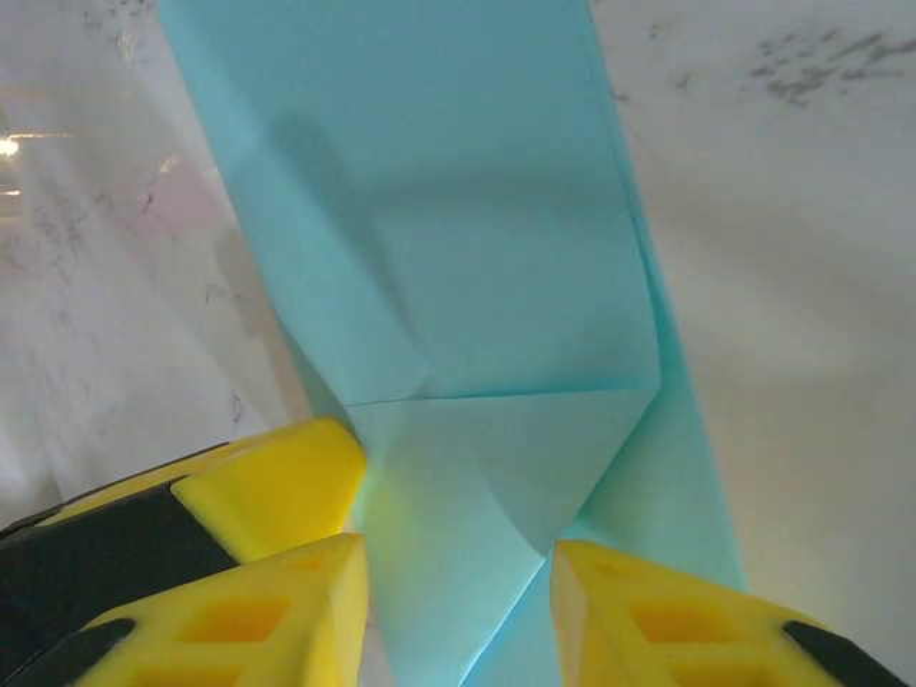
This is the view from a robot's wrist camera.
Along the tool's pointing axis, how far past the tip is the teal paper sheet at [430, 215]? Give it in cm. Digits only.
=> 2.7
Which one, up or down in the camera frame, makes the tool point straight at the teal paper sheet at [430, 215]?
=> up
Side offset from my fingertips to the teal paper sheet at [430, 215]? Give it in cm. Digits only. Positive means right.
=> -0.6
